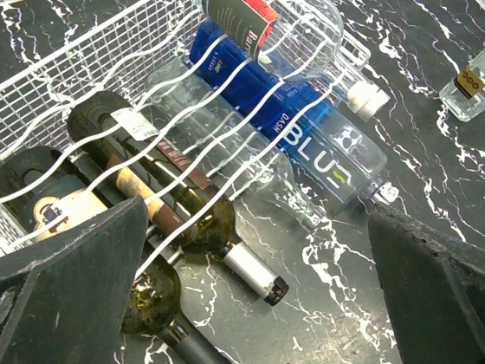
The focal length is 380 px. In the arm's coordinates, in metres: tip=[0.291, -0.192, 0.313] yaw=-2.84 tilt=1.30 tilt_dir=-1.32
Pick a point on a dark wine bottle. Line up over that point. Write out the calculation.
Dark wine bottle: pixel (153, 315)
Going straight down, the gripper lands at: (209, 283)
Gap right in the image ≈ -0.052 m
Gap up in the image ≈ -0.036 m
Image right, in the arm's axes = (cos(yaw), sin(yaw)) = (cos(-2.84), sin(-2.84)) = (-0.955, -0.297)
Image up, in the arm's axes = (-sin(yaw), cos(yaw)) = (0.297, -0.955)
Move = gap right × image right + gap up × image up = -0.052 × (-0.955, -0.297) + (-0.036) × (0.297, -0.955) = (0.039, 0.050) m
New position = tip + move = (0.291, -0.192) + (0.039, 0.050) = (0.330, -0.142) m
Distance to move = √(0.039² + 0.050²) = 0.063 m
Lined up already (within 0.02 m)? 0.063 ≥ 0.02, so no
